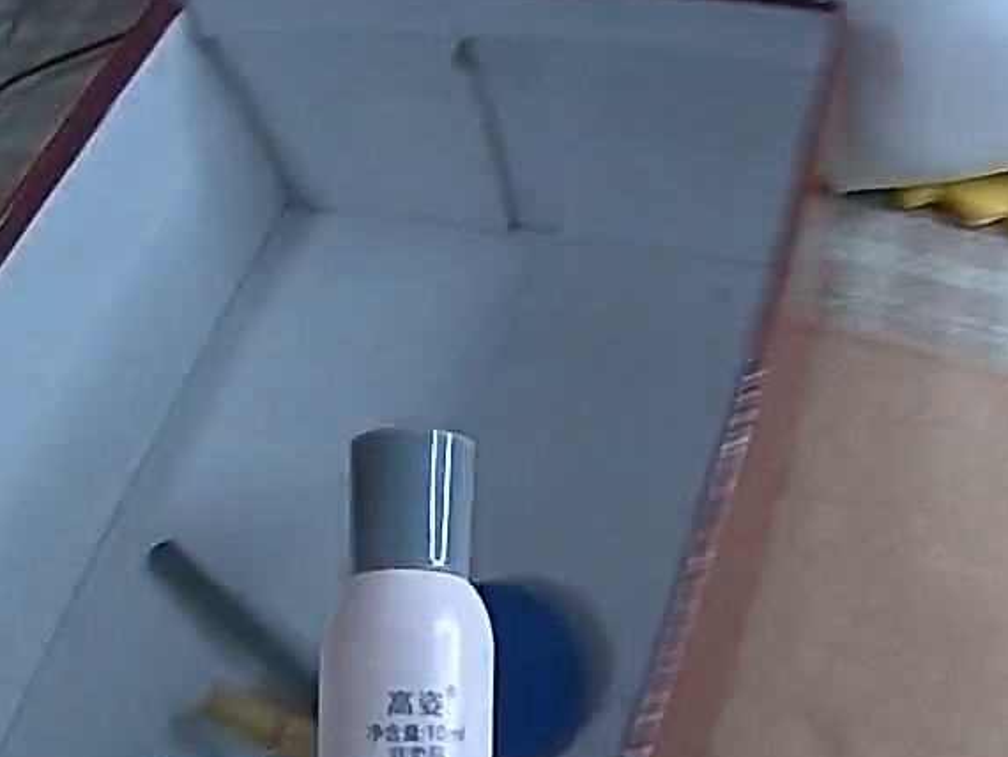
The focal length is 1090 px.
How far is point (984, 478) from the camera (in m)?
0.255
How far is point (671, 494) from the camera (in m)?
0.276
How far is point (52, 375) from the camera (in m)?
0.278
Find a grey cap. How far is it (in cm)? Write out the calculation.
Location: (412, 501)
Edge pixels: (409, 568), (413, 432)
Size in pixels = √((413 - 409)² + (568 - 432)²) = 136 px
Physical size ≈ 1.6 cm
Depth = focal length × physical size / size in pixels = 1090 × 1.6 / 136 = 12.8 cm
